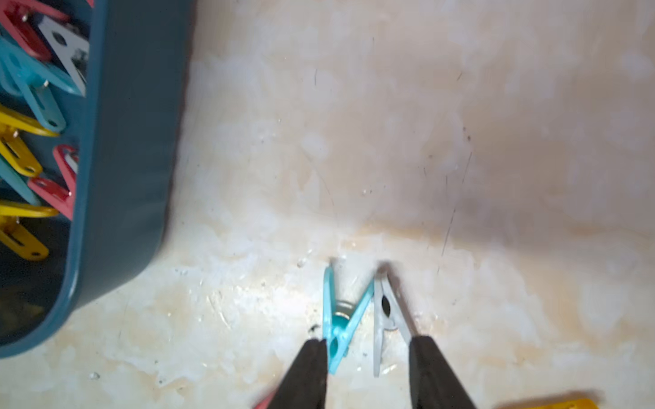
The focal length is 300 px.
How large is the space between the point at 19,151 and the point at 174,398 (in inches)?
7.02

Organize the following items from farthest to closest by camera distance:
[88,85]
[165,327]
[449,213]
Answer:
[165,327]
[449,213]
[88,85]

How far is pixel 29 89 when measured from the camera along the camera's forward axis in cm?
20.4

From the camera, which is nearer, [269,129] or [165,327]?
[269,129]

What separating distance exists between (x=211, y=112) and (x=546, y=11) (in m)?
0.200

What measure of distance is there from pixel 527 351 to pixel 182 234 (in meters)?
0.218

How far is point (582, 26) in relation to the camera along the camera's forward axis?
144 millimetres

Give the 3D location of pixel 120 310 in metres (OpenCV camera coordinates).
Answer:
(-0.135, 0.065, 0.219)

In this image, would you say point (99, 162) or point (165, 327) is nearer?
point (99, 162)

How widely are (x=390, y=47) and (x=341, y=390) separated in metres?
0.194

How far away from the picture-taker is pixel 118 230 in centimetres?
16.2

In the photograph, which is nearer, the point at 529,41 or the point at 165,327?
the point at 529,41

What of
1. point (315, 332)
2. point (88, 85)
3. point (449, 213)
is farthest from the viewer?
point (315, 332)

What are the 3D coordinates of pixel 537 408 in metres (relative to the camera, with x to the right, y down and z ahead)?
(0.121, 0.110, 0.165)

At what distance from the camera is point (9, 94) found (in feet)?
0.718

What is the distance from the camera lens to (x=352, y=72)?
0.173 meters

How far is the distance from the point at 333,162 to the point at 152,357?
170mm

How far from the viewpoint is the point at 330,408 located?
19.3 centimetres

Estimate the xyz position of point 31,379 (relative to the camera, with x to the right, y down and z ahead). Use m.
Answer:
(-0.203, 0.112, 0.239)

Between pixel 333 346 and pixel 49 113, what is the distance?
8.73 inches

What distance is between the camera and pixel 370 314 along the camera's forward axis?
7.20 inches

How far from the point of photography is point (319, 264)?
18.7 centimetres

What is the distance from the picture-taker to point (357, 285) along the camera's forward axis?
0.599ft
